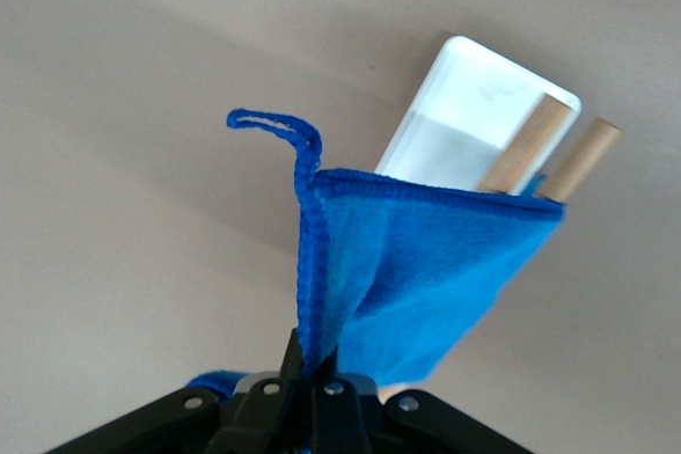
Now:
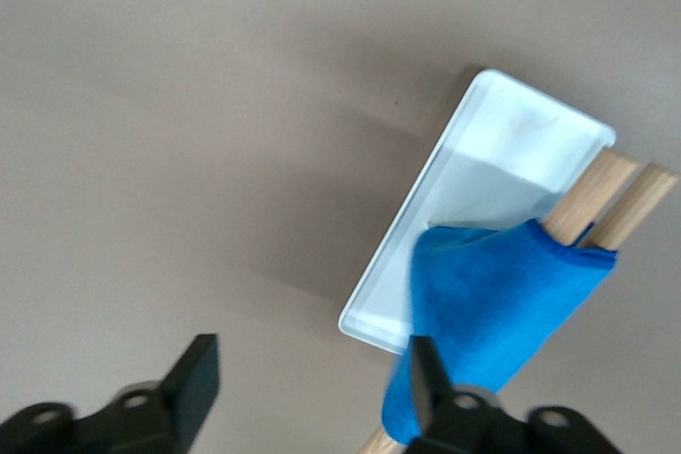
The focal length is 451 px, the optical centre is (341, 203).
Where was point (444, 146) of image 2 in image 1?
[416, 112]
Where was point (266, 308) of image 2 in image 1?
[248, 269]
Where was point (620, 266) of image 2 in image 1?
[588, 234]
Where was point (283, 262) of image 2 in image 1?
[264, 224]
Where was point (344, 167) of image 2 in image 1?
[322, 131]
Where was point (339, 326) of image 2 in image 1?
hidden
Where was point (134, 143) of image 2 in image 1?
[123, 104]
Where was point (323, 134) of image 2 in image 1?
[302, 99]
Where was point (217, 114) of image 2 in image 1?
[200, 77]
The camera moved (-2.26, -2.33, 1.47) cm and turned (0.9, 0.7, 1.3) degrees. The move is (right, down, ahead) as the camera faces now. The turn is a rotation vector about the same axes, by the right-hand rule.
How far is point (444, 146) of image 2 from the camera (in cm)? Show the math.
Same point in image 1: (416, 112)
Lens distortion: small
With the camera's turn undone = (416, 112) rotated by (-0.9, -0.7, -1.3) degrees = (408, 118)
Parallax in x = 408 - 444 = -36 px
Pixels from centre = 408 - 341 = 67 px
Depth = (focal length * move right - pixels from centre * move ahead) / parallax = (451 * (-2.26) - 67 * 1.47) / (-36) = (-1019.26 - 98.49) / (-36) = -1117.75 / (-36) = 31.0 cm
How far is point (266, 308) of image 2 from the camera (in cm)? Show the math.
Same point in image 1: (248, 269)
Lens distortion: small
With the camera's turn undone = (248, 269) rotated by (-0.9, -0.7, -1.3) degrees = (244, 279)
Parallax in y = 279 - 308 = -29 px
Pixels from centre = 279 - 203 = 76 px
Depth = (focal length * move down - pixels from centre * move ahead) / parallax = (451 * (-2.33) - 76 * 1.47) / (-29) = (-1050.83 - 111.72) / (-29) = -1162.55 / (-29) = 40.1 cm
